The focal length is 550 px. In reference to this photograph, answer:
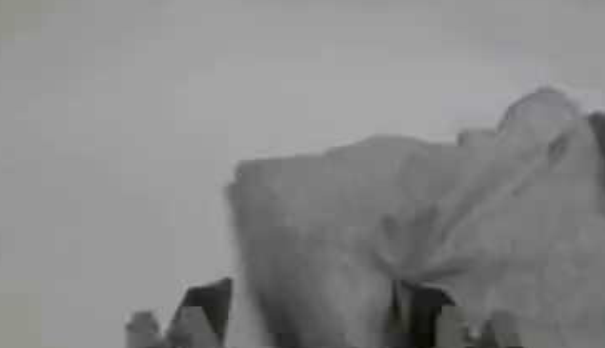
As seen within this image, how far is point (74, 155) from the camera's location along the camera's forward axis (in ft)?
0.918

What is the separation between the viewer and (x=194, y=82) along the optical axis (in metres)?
0.361

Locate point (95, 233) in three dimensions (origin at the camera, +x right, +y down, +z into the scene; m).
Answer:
(-0.091, 0.026, 0.238)

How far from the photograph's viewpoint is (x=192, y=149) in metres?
0.301

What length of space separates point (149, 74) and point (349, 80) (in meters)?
0.142

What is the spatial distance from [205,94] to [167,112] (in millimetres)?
33

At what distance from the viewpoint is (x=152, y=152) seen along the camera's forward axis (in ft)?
0.960

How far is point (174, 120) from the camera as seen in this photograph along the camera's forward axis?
0.322 m

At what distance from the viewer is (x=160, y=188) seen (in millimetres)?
270

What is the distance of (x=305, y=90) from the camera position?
37.8cm

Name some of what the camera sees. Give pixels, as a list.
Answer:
- cloth (499,253)

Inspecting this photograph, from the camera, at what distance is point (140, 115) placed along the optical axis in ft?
1.049

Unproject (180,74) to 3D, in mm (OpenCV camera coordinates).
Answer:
(-83, -68, 370)
